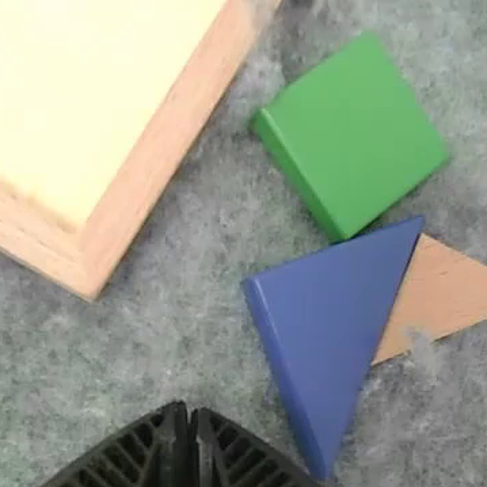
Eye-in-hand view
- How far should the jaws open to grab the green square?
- 3.6 centimetres.
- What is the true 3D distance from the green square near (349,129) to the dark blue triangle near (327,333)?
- 4.8 centimetres.
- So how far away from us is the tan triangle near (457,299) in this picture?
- 14.7 centimetres.
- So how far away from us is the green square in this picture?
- 14.3 centimetres.
